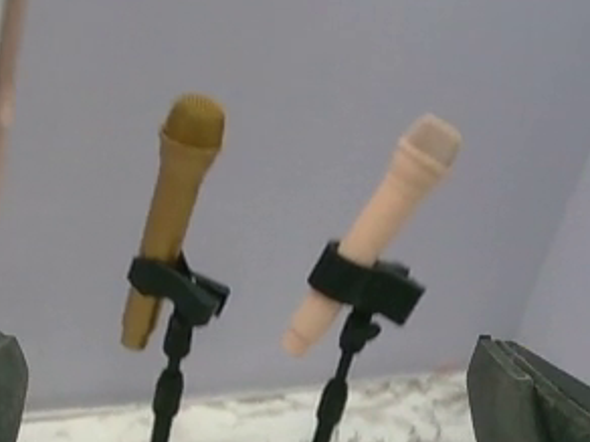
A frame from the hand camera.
The estimated depth of pixel x=401, y=374 from the camera is one hundred six centimetres.
Between pixel x=15, y=319 and pixel x=308, y=416, the greater distance from the camera belongs to pixel x=308, y=416.
A straight line from pixel x=524, y=430 to pixel x=302, y=352 would be fifty-eight centimetres long.
